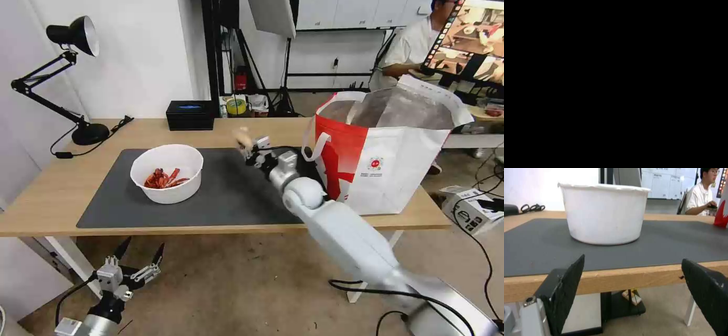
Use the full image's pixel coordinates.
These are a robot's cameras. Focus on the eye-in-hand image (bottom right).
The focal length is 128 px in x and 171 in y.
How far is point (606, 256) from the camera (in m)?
0.254
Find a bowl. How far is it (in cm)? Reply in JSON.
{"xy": [603, 212], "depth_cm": 25.7}
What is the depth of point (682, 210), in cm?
221.6
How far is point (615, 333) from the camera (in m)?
1.092
